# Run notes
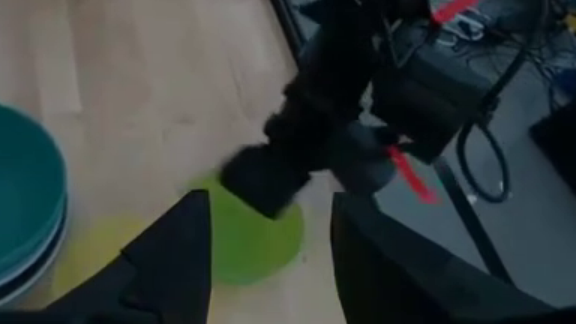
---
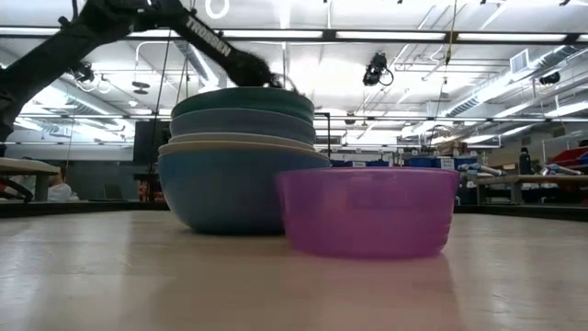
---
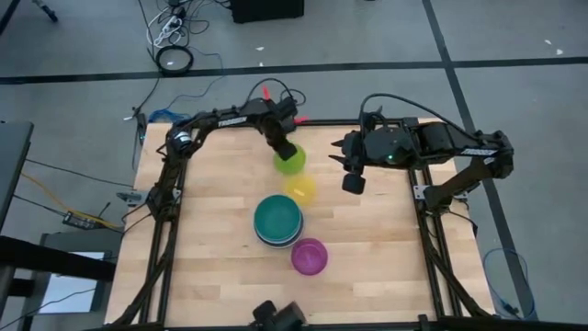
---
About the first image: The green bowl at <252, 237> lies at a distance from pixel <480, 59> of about 196.0 centimeters.
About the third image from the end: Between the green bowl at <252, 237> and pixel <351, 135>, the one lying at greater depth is the green bowl at <252, 237>.
